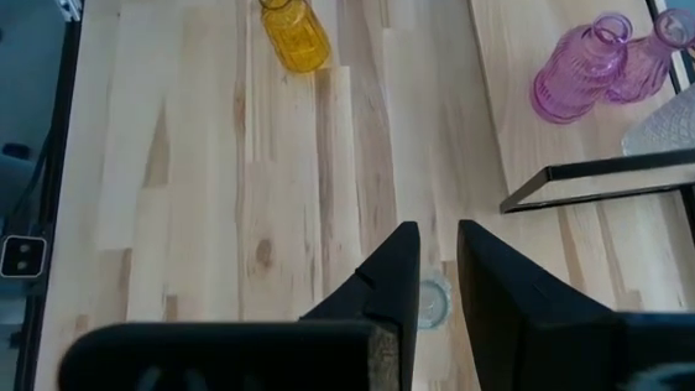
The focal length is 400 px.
Operator: Would it be wrong to deny that the small amber vase at pixel [292, 26] is to the left of the ribbed pink vase at pixel [584, 68], from the camera's perspective?
Robot: yes
Operator: If the small amber vase at pixel [292, 26] and the ribbed pink vase at pixel [584, 68] swapped places, would the small amber vase at pixel [292, 26] end up farther left in the picture?
Robot: no
